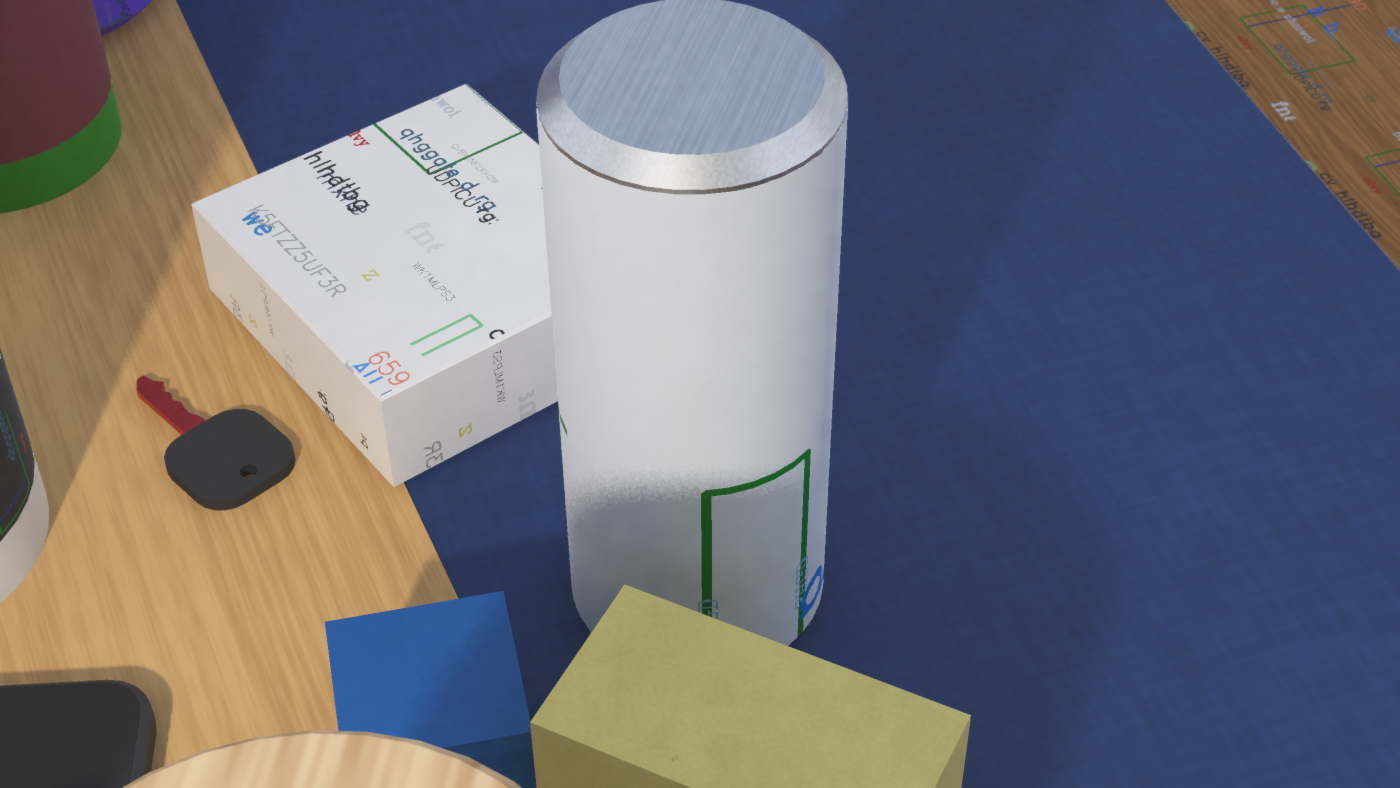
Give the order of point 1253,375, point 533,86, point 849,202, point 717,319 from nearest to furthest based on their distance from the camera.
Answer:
point 717,319, point 1253,375, point 849,202, point 533,86

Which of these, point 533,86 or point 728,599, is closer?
point 728,599

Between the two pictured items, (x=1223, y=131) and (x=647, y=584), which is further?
(x=1223, y=131)

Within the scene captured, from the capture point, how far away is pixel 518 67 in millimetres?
592

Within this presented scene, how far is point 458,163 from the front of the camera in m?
0.515

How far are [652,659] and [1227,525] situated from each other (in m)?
0.151

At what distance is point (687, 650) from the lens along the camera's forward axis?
38.5 cm

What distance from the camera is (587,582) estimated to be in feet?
1.410

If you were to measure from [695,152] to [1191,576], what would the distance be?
0.172 meters

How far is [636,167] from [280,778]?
0.132 metres

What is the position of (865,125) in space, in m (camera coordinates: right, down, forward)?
(0.044, -0.072, 0.572)

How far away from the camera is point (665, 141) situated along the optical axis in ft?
1.142

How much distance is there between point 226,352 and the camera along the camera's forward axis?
1.669 ft

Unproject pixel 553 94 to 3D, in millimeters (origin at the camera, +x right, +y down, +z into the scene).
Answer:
(-25, -50, 359)

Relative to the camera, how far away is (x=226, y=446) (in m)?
0.482

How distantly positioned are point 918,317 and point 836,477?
58 millimetres

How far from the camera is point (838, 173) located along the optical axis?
0.365 m
